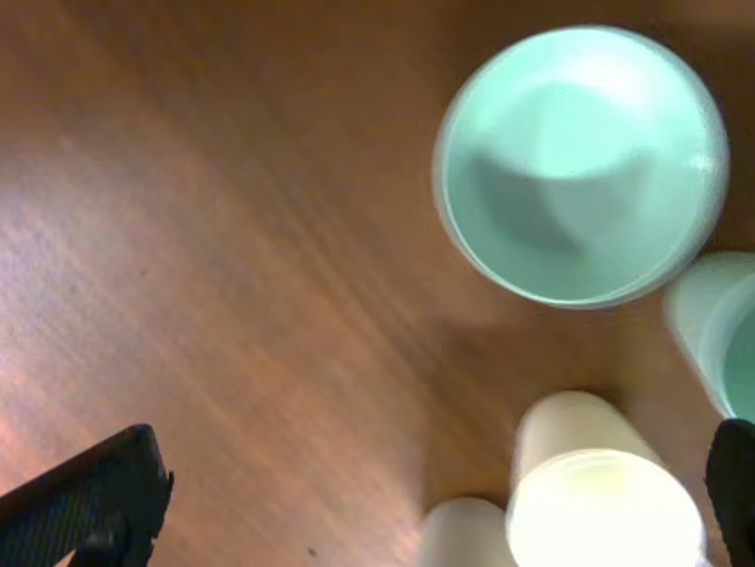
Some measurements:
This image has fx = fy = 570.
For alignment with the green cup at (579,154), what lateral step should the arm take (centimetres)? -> 6.9 cm right, approximately.
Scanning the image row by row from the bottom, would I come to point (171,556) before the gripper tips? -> Yes.
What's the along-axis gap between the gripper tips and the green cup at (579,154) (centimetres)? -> 21.0 cm along the approach axis.
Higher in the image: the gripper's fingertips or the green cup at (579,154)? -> The green cup at (579,154) is higher in the image.
